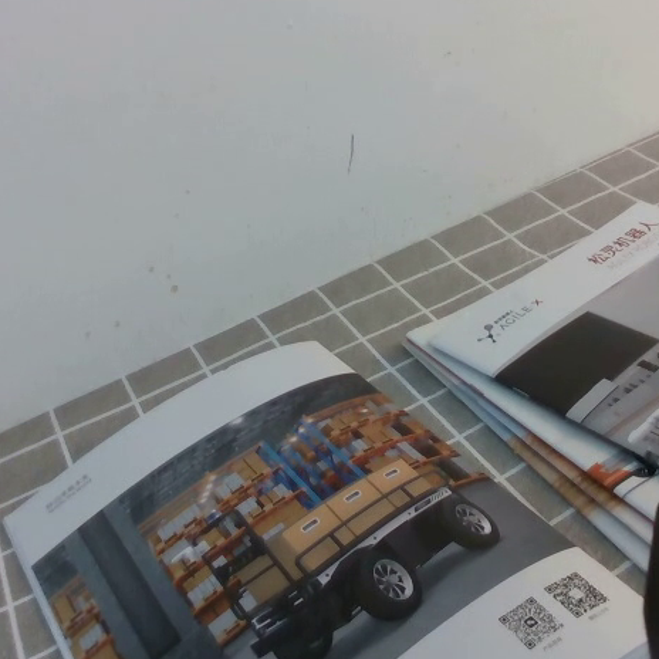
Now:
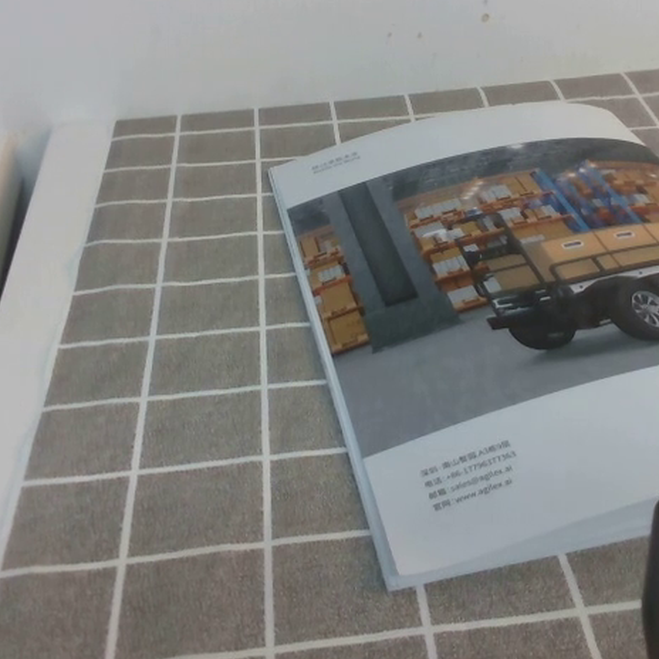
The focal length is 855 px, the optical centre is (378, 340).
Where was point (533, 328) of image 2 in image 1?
[294, 643]
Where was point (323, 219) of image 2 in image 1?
[70, 569]
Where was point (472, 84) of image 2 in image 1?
[184, 345]
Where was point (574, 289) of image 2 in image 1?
[321, 580]
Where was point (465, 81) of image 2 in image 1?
[177, 344]
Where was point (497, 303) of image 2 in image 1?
[257, 622]
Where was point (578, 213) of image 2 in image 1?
[308, 485]
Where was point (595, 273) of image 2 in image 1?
[337, 553]
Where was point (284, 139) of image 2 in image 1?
[12, 474]
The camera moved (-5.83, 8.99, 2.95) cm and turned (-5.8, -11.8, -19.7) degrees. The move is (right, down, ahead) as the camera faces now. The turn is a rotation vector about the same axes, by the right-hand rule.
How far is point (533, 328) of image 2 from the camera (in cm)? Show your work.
In image 1: (294, 643)
Lens distortion: small
Without the rotation = (294, 643) rotated by (5.8, 11.8, 19.7) degrees = (388, 533)
Parallax in y = 533 - 328 = 205 px
Pixels from centre = 533 - 340 = 193 px
Depth = (focal length * move down - pixels from centre * move ahead) / parallax = (855 * 8.99 - 193 * 2.95) / 205 = (7686.45 - 569.35) / 205 = 7117.1 / 205 = 34.7 cm
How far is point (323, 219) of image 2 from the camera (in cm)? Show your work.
In image 1: (70, 569)
Lens distortion: small
Without the rotation = (70, 569) rotated by (5.8, 11.8, 19.7) degrees = (218, 390)
Parallax in y = 390 - 219 = 171 px
Pixels from centre = 390 - 340 = 50 px
Depth = (focal length * move down - pixels from centre * move ahead) / parallax = (855 * 8.99 - 50 * 2.95) / 171 = (7686.45 - 147.5) / 171 = 7538.95 / 171 = 44.1 cm
